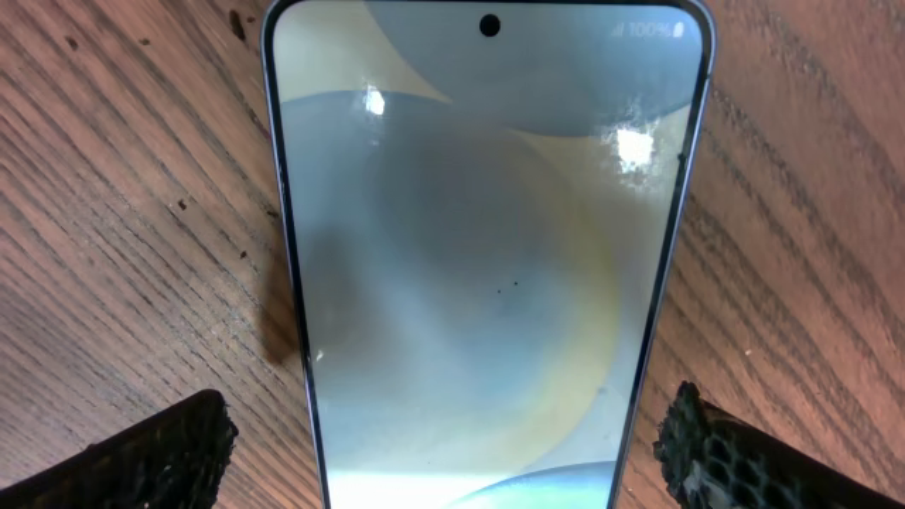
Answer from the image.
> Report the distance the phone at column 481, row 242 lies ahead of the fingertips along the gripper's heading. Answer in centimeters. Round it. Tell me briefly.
1 cm or so.
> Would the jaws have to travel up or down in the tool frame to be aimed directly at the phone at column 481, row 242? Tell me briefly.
It's up in the gripper's frame.
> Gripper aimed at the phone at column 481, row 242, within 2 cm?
nope
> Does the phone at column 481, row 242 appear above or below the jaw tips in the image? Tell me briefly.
The phone at column 481, row 242 appears above the jaw tips in the image.
